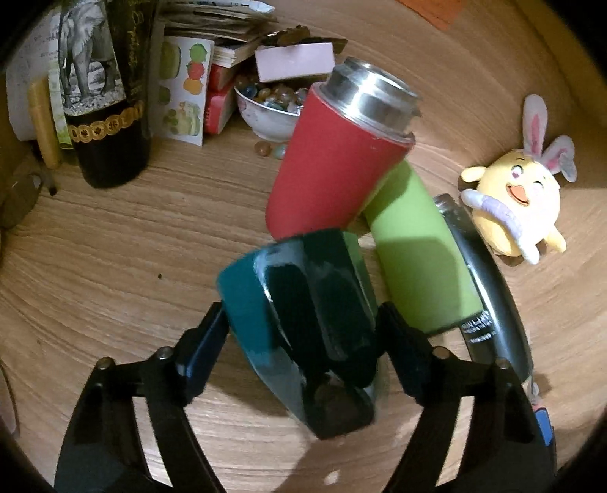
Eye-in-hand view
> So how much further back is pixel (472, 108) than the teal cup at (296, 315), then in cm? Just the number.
15.8
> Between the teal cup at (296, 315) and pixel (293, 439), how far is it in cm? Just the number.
9.2
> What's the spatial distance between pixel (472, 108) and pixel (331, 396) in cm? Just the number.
39.7
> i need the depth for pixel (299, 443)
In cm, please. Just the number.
10.1
